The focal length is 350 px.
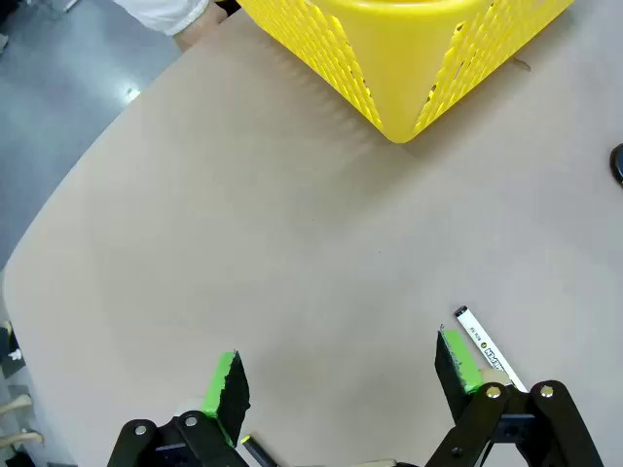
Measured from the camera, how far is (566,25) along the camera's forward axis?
0.232 metres

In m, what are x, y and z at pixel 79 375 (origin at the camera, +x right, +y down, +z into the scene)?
(-0.245, 0.128, 0.288)

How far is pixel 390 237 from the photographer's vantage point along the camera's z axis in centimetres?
24.6

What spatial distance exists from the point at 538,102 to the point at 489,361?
0.211m

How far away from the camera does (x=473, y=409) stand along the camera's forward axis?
0.322 ft

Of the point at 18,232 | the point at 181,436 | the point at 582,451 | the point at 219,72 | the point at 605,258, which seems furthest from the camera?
the point at 18,232

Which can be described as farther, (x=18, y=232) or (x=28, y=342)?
(x=18, y=232)

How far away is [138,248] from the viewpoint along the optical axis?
0.285 metres

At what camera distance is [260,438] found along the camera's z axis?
248mm

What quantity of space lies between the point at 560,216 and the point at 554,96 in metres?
0.107

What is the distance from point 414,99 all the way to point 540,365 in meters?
0.207

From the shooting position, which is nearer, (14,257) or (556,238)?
(556,238)

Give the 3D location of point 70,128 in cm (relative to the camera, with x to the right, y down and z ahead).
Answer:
(-133.5, -66.0, 149.4)

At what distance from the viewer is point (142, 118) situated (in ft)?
0.986

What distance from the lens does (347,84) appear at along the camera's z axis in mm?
194

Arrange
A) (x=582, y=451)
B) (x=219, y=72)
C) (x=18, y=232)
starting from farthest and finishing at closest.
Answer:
(x=18, y=232)
(x=219, y=72)
(x=582, y=451)

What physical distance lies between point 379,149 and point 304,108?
2.79 inches

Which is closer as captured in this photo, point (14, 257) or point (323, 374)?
point (323, 374)

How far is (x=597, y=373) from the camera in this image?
7.99 inches

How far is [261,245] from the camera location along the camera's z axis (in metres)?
0.264

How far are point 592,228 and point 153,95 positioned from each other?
0.412 m

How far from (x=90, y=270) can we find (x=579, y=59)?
0.515 m

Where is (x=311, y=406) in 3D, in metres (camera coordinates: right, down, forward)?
(-0.005, 0.115, 0.244)
